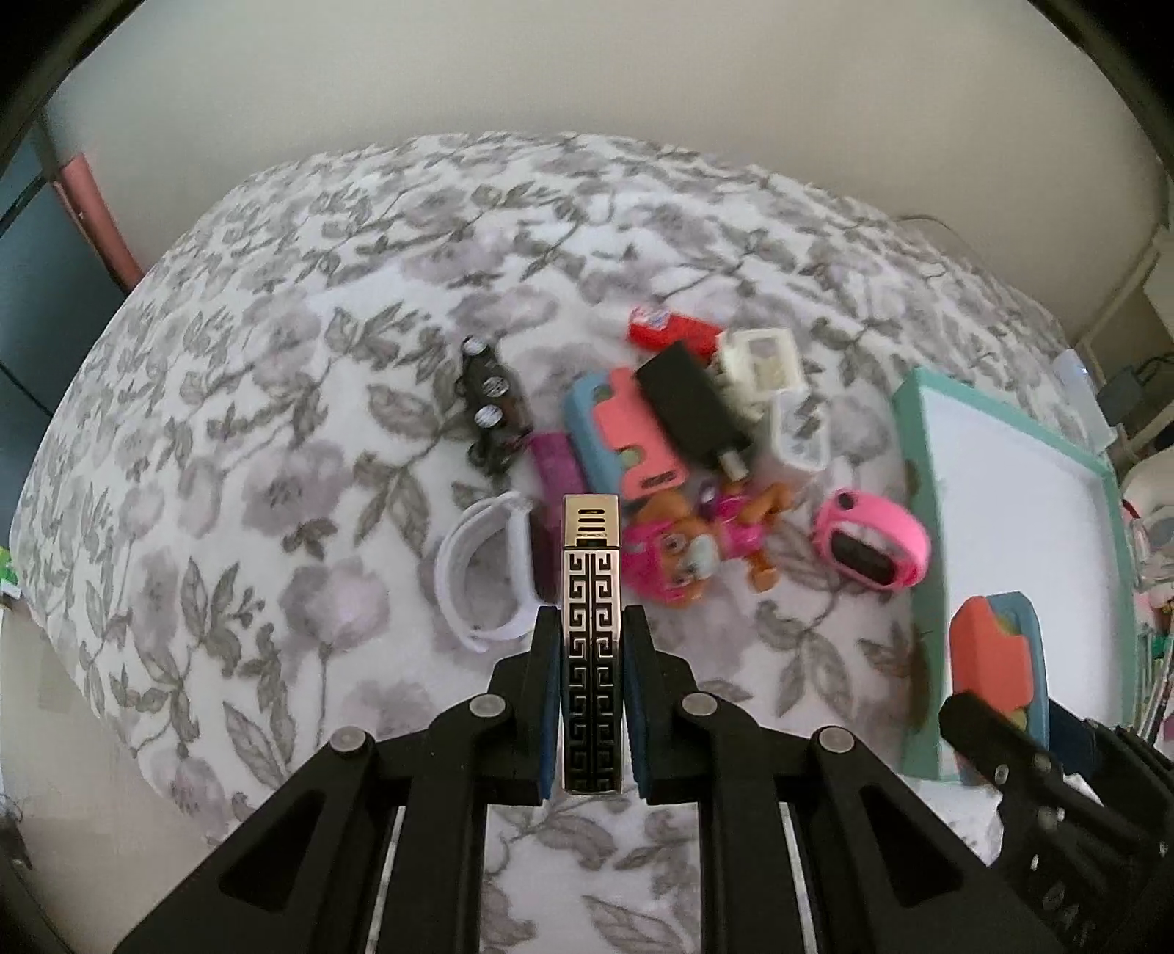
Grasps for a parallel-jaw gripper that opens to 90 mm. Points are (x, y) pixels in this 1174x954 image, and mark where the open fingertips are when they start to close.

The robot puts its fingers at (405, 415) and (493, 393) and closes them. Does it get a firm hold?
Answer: No

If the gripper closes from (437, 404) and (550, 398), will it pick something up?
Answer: Yes

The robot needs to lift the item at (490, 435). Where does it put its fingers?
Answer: [[448, 426], [546, 397]]

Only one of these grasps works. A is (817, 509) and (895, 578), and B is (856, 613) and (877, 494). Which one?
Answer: B

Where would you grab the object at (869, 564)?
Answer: [[833, 597], [847, 479]]

